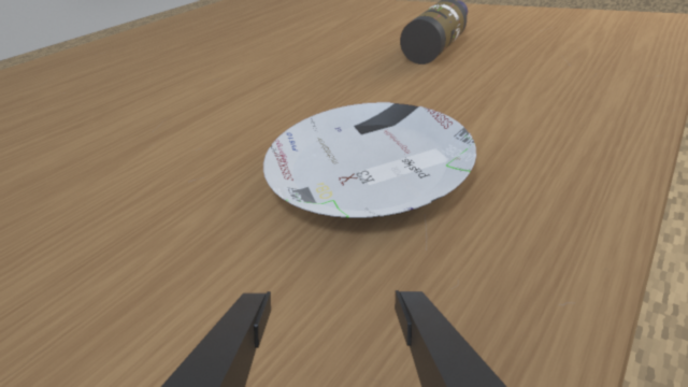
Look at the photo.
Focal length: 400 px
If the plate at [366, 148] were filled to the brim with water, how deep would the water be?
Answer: 1.3 centimetres
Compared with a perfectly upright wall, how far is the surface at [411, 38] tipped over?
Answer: 0 deg
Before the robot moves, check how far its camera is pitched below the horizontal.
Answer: 37 deg
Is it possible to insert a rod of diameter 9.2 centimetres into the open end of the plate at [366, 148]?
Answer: Yes
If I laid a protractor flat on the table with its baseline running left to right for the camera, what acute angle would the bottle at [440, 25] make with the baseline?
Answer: 59 deg
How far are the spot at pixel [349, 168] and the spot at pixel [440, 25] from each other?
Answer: 25.6 centimetres
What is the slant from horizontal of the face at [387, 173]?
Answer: 0 deg
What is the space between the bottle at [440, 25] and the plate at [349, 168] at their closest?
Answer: 14.2 centimetres
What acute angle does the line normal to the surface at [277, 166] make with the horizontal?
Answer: 58 deg
